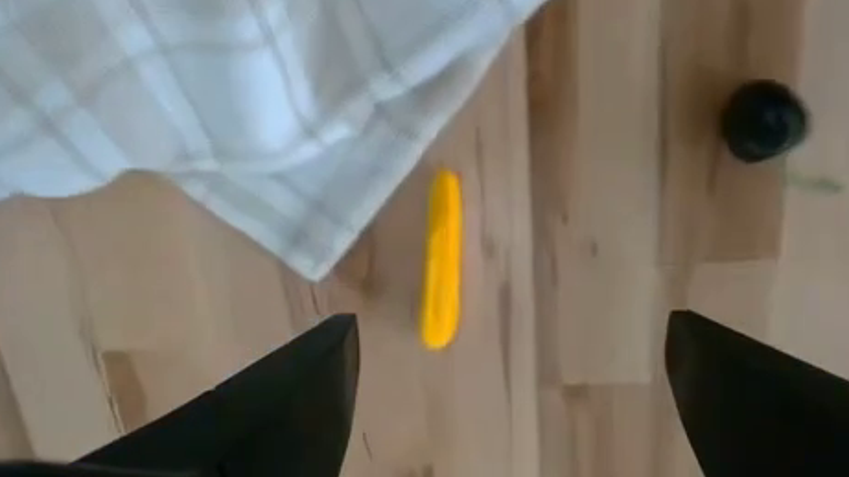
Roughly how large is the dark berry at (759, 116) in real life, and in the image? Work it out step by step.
Physical span ≈ 2.6 cm
Edge pixels: (738, 85), (784, 154)
Span in the image = sqrt((784 - 738)^2 + (154 - 85)^2) = 83 px
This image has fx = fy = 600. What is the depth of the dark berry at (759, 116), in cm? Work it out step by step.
Depth = focal length * physical span / span in the image = 600 * 2.6 / 83 = 18.8 cm
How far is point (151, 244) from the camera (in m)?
0.223
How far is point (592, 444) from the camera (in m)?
0.242
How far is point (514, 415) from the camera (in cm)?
23.9
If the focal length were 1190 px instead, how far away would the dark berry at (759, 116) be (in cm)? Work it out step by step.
Depth = focal length * physical span / span in the image = 1190 * 2.6 / 83 = 37.3 cm
